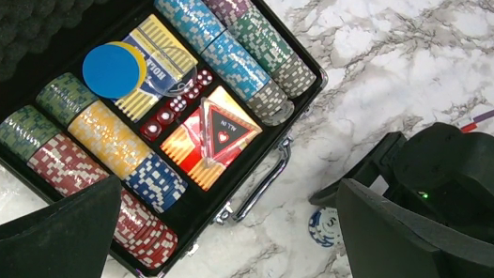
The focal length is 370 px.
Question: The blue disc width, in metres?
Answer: around 0.050 m

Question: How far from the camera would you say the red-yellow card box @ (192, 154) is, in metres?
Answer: around 0.370 m

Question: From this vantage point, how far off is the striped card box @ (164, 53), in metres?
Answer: around 0.366 m

